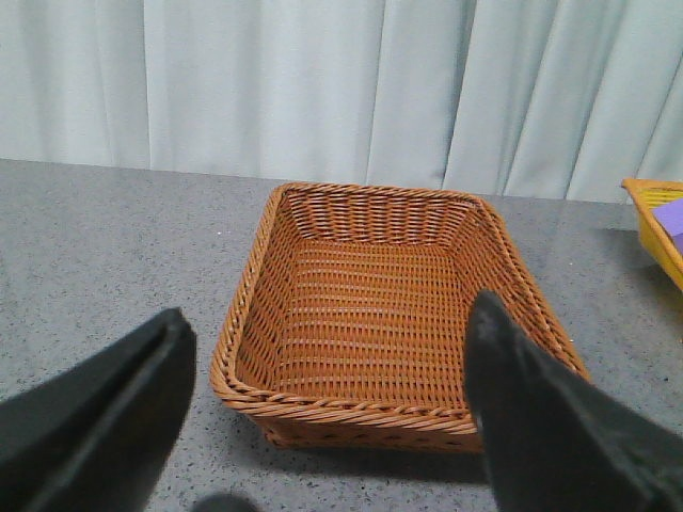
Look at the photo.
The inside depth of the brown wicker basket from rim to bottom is 58 millimeters.
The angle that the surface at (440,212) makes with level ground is 74 deg.
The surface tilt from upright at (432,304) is 90 deg.
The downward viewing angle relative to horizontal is 30 deg.
